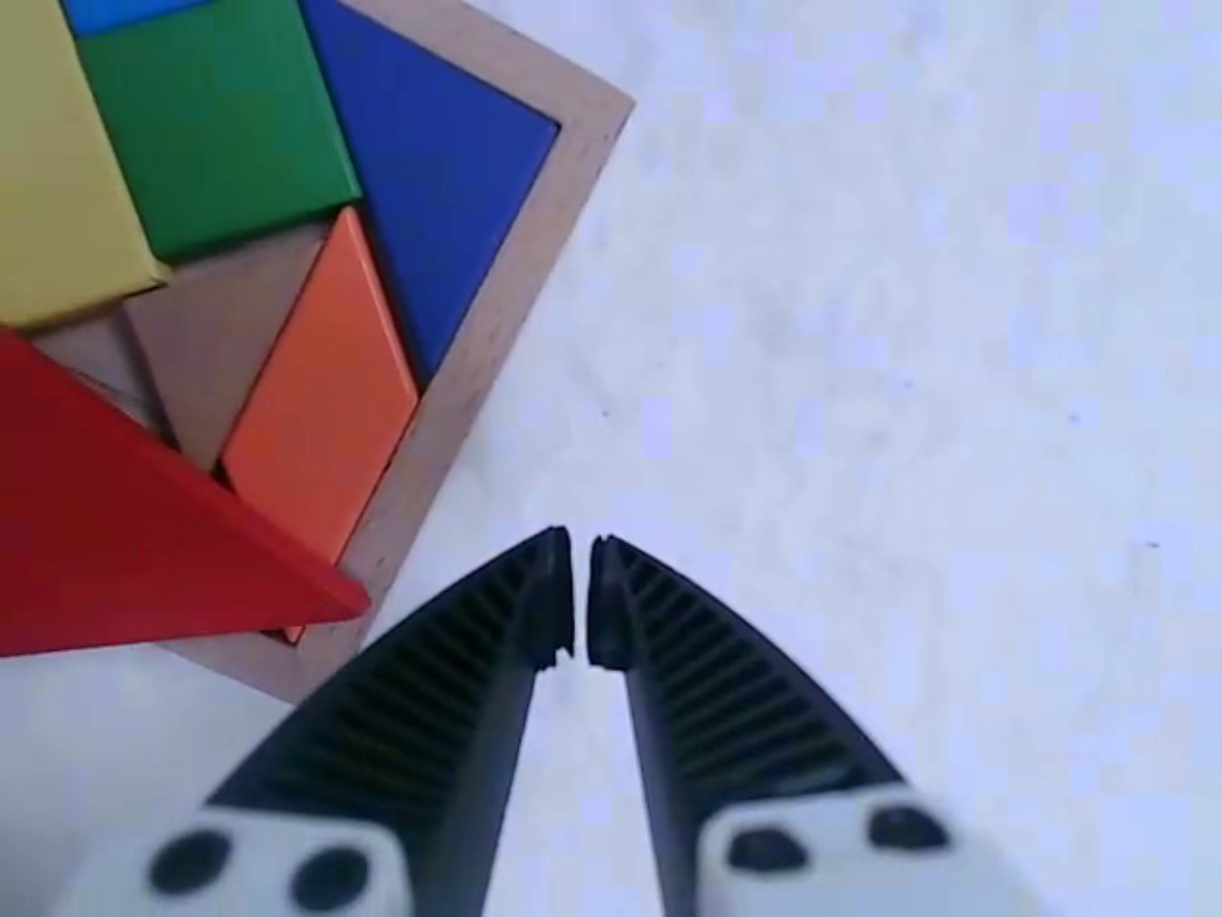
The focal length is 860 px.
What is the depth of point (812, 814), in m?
0.080
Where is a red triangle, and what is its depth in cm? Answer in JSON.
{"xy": [125, 545], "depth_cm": 14.0}
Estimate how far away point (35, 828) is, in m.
0.153
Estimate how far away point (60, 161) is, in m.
0.140
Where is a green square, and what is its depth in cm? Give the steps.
Location: (214, 104)
Endpoints: (120, 154), (324, 84)
Size in pixels = sqrt((324 - 120)^2 + (154 - 84)^2) = 216 px
Real size ≈ 3.5 cm
Distance from the camera = focal length * real size / size in pixels = 860 * 3.5 / 216 = 13.9 cm
